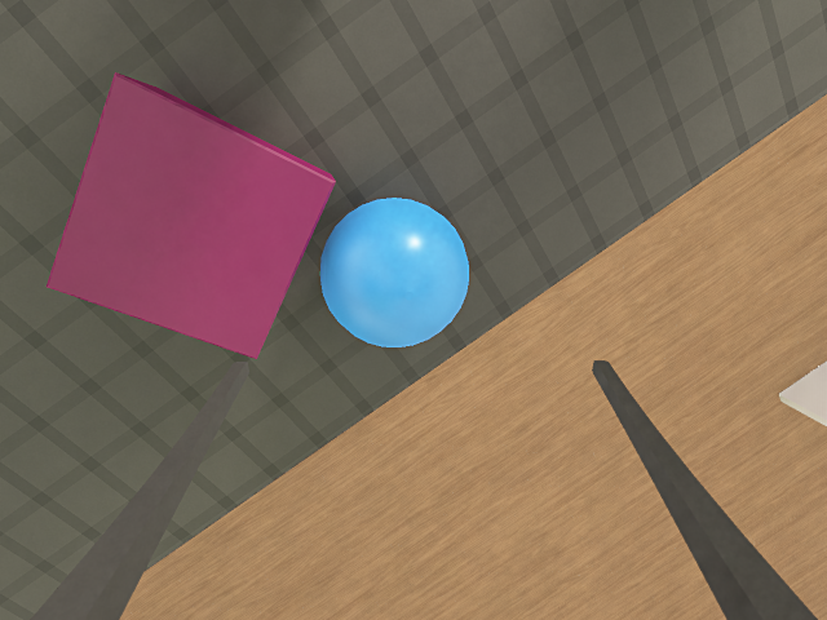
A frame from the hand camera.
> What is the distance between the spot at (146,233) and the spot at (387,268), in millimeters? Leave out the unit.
76
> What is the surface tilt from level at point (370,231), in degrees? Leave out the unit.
53
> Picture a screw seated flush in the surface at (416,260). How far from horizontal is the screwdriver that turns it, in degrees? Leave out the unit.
67
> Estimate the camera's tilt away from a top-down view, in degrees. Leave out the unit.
23
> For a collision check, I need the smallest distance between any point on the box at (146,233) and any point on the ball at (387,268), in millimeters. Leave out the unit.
7
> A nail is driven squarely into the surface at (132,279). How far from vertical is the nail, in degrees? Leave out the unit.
0
